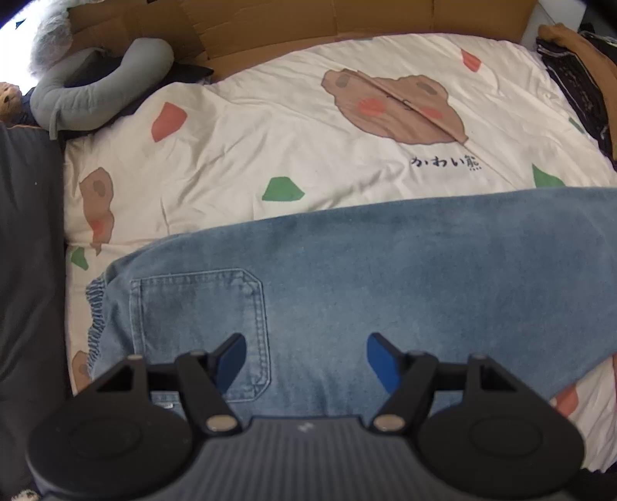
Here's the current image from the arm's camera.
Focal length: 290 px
From this vantage point, how far off is point (378,290)? Reply in plain English. Answer: Approximately 30.4 cm.
hey which is further back, point (314,424) or point (167,253)
Reply in plain English. Answer: Point (167,253) is the farther one.
Please report the distance between the lens and point (117,279). Reply in plain English. Answer: Roughly 31.6 cm from the viewpoint.
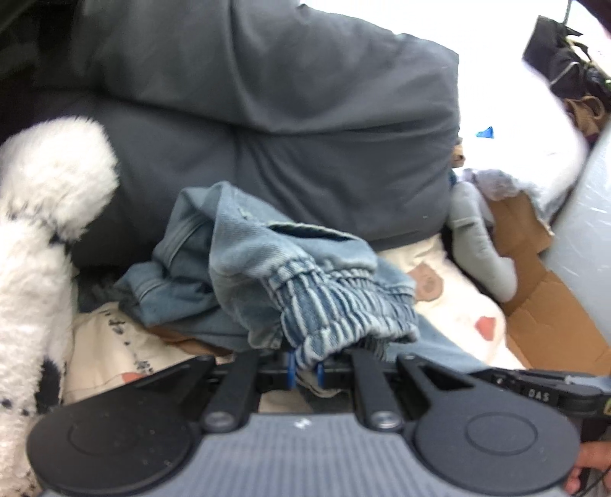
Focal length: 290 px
From this vantage point, how far off is point (171,151)? Reply in plain English. Answer: Approximately 27.0 cm.
hey which is further back, point (429,372) or point (73,171)
Reply in plain English. Answer: Point (73,171) is the farther one.
Please report the distance between the lens and point (345,30). Reply in plain English. Answer: Roughly 28.4 cm from the viewpoint.
